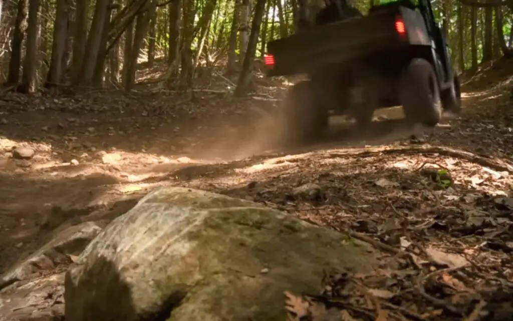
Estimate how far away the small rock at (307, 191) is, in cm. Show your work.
Edges: (291, 190), (320, 191)
Physical size ≈ 21.1 cm
Size in pixels = √((320 - 291)² + (191 - 190)²) = 29 px
Focal length ≈ 540 px
Distance from the camera = focal length · physical size / size in pixels = 540 · 21.1 / 29 = 392.9 cm
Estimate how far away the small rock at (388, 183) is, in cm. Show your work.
Edges: (376, 180), (396, 186)
Physical size ≈ 16.4 cm
Size in pixels = √((396 - 376)² + (186 - 180)²) = 21 px
Distance from the camera = focal length · physical size / size in pixels = 540 · 16.4 / 21 = 421.7 cm
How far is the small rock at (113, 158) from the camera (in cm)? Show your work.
Edges: (101, 159), (121, 157)
Physical size ≈ 29.0 cm
Size in pixels = √((121 - 101)² + (159 - 157)²) = 20 px
Distance from the camera = focal length · physical size / size in pixels = 540 · 29.0 / 20 = 783.0 cm
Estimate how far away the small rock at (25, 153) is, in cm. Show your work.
Edges: (12, 152), (34, 153)
Physical size ≈ 30.0 cm
Size in pixels = √((34 - 12)² + (153 - 152)²) = 22 px
Distance from the camera = focal length · physical size / size in pixels = 540 · 30.0 / 22 = 736.4 cm
